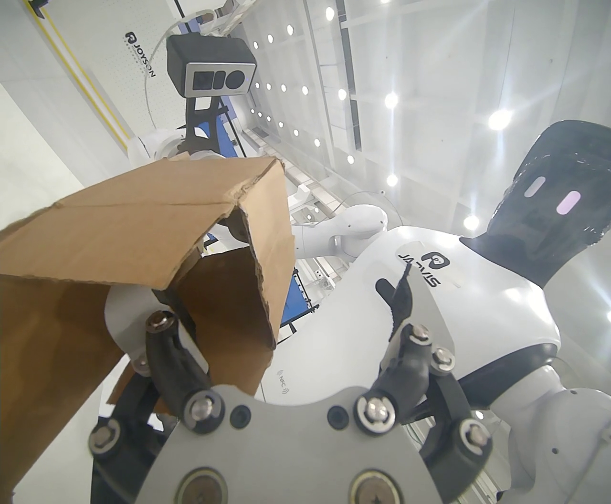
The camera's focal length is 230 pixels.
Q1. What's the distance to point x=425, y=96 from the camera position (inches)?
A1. about 148.8 in

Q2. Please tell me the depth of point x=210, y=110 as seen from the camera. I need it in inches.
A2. about 8.9 in

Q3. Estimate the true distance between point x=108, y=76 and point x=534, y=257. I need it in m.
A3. about 3.185 m

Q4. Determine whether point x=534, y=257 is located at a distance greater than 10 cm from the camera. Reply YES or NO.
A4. YES

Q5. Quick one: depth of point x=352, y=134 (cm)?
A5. about 544.3 cm

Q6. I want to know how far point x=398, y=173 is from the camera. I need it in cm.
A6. about 490.4 cm

